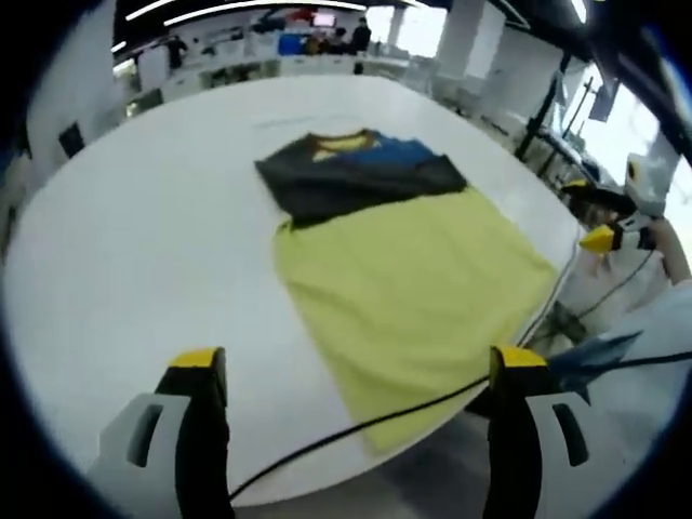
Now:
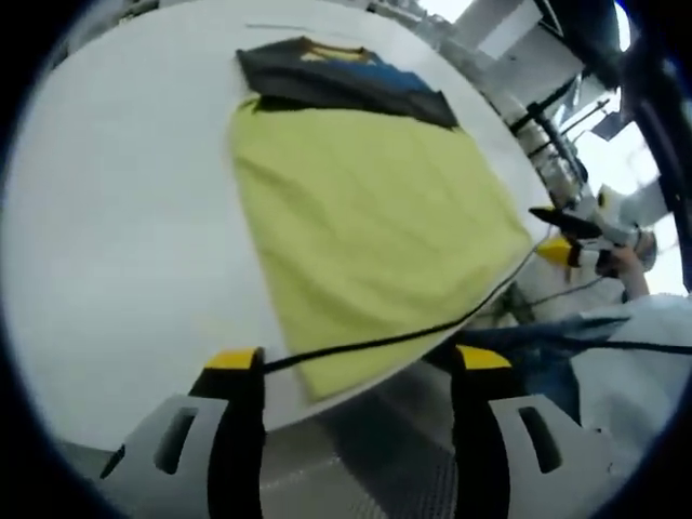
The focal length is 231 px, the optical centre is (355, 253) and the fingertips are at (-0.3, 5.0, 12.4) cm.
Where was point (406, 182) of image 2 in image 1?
[429, 266]
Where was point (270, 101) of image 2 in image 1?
[302, 220]
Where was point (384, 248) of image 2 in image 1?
[418, 331]
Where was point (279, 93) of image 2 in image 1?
[307, 211]
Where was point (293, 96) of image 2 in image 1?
[319, 211]
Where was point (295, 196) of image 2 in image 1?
[340, 306]
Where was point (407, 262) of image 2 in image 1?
[439, 337]
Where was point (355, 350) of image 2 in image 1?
[407, 413]
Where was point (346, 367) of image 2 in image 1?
[401, 425]
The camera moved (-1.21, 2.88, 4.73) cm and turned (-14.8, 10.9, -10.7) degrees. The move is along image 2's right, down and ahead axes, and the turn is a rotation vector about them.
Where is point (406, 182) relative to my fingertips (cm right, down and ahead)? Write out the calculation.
Match in image 1: (429, 266)
Lens distortion: too large to triangulate
Estimated depth: about 21.1 cm
Right of the camera: about 4.8 cm
Down from the camera: about -6.9 cm
From the fingertips = (right, down, depth) - fingertips = (4.8, -6.9, 21.1) - (-0.3, 5.0, 12.4) = (5.1, -11.9, 8.7) cm
Between the fingers? no
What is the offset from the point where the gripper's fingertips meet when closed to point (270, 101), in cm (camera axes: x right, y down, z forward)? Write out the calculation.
Match in image 1: (302, 220)
Lens distortion: too large to triangulate
Estimated depth: about 17.8 cm
Right of the camera: about -8.3 cm
Down from the camera: about -14.9 cm
From the fingertips = (right, down, depth) - fingertips = (-8.3, -14.9, 17.8) - (-0.3, 5.0, 12.4) = (-8.0, -19.9, 5.4) cm
Between the fingers? no
